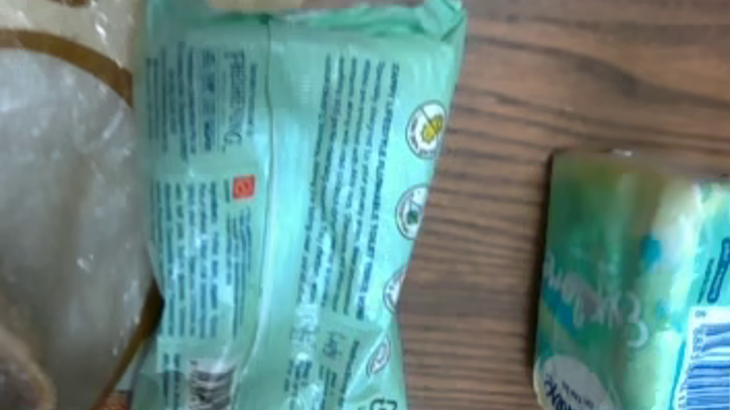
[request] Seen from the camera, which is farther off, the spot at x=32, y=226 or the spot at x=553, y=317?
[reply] the spot at x=553, y=317
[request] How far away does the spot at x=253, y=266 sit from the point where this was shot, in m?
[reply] 0.156m
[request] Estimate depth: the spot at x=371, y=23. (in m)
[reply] 0.146m
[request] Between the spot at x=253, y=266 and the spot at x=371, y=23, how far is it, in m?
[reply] 0.061m
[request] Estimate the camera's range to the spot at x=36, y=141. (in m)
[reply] 0.148m
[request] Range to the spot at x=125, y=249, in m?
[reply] 0.161m
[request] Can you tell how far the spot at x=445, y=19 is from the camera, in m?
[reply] 0.151m
